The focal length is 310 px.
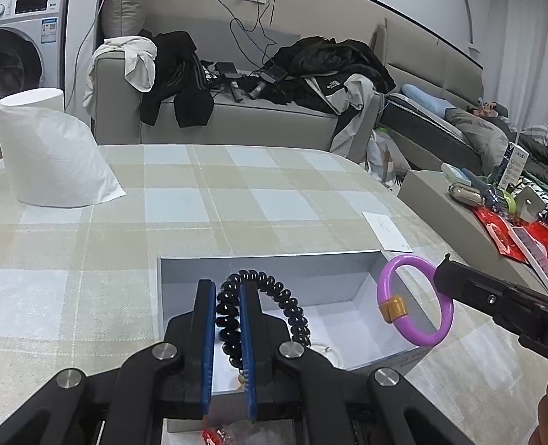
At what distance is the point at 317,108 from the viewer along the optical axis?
140.0cm

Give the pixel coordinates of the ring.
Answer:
(414, 308)

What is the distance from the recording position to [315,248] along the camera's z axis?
1.134 ft

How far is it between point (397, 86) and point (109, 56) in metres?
2.013

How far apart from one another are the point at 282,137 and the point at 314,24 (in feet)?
3.480

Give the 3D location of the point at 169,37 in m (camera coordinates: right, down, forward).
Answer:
(-0.443, -0.846, 1.153)

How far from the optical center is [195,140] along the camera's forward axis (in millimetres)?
1159

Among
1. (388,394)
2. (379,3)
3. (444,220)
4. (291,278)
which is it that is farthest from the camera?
(379,3)

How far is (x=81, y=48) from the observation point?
3.069 ft

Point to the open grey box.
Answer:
(266, 266)

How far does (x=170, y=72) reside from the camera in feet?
3.627

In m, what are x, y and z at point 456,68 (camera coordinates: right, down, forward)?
(1.808, -1.415, 2.289)

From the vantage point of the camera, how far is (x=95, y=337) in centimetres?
18.5

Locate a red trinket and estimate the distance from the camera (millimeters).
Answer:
[215, 443], 136 millimeters

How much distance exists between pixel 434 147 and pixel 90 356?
2.023 meters

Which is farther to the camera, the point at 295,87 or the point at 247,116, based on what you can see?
the point at 295,87

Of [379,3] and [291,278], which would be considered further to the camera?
[379,3]

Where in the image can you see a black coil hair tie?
(269, 301)

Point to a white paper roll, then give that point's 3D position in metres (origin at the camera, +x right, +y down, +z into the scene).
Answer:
(50, 148), at (-0.238, -0.080, 0.260)

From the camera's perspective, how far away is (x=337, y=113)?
1415mm

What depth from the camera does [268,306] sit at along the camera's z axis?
21.8 cm

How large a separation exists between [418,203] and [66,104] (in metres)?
1.364
